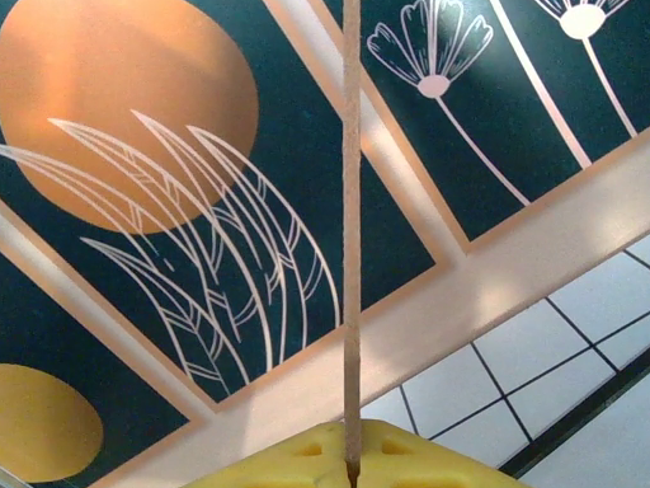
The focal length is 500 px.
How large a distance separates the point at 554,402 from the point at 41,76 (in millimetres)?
546

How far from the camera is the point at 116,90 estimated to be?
1.491ft

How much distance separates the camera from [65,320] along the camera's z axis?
537 mm

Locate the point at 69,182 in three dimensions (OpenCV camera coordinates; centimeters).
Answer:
(-24.1, -5.8, 48.1)

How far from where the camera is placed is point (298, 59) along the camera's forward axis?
1.501ft

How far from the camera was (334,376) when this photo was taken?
0.593 metres

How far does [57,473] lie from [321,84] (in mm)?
563

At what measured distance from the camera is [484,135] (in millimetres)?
498

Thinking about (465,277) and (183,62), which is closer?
(183,62)

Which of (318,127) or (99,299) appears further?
(99,299)

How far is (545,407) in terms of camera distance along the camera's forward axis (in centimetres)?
45.8

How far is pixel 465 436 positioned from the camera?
1.595 feet

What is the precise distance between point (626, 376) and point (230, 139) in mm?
420

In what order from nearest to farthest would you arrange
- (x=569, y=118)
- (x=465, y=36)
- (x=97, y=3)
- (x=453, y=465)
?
1. (x=453, y=465)
2. (x=97, y=3)
3. (x=465, y=36)
4. (x=569, y=118)

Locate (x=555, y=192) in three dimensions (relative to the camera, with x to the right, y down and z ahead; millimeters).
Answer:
(245, -54, 527)

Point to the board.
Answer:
(349, 211)

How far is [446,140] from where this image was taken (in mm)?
497

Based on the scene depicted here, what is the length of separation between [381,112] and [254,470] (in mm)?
444
